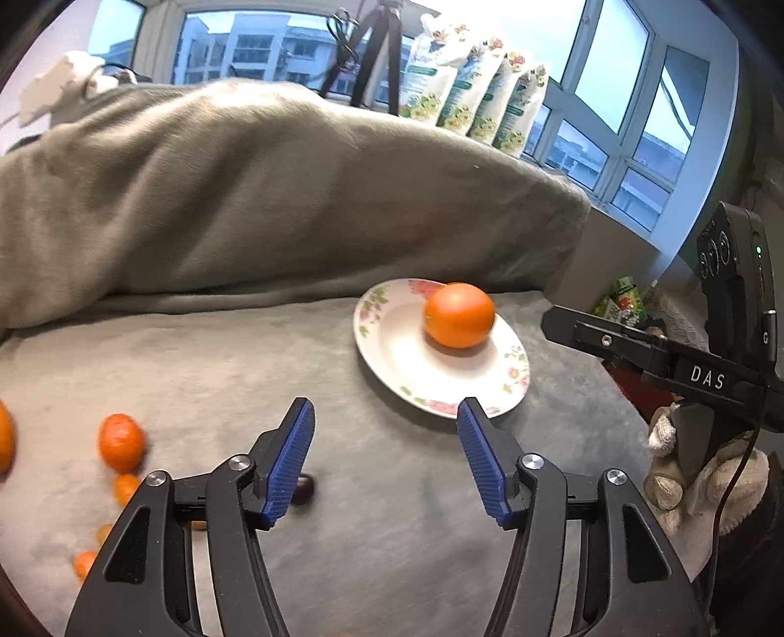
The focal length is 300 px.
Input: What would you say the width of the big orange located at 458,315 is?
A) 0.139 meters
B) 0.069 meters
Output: B
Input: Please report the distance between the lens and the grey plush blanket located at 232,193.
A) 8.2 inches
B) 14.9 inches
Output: A
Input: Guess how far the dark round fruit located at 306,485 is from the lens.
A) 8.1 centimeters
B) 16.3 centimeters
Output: B
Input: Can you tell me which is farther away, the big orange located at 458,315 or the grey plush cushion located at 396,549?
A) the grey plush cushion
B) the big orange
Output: B
